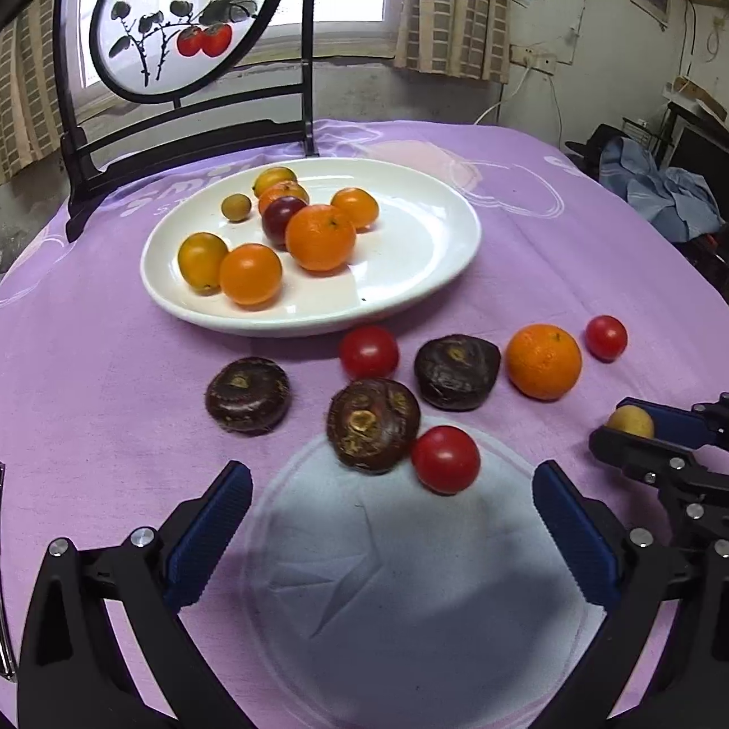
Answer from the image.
> distance camera the dark fruit near (373, 416)
I need it in mm.
145 millimetres
> Depth to the plate near (423, 241), please. I need it in mm.
254 millimetres
> Give me the width of the red tomato near (444, 454), please. I need it in mm.
27 millimetres
> Grasp planning: width of the dark fruit near (373, 416)? I need it in mm.
40 millimetres
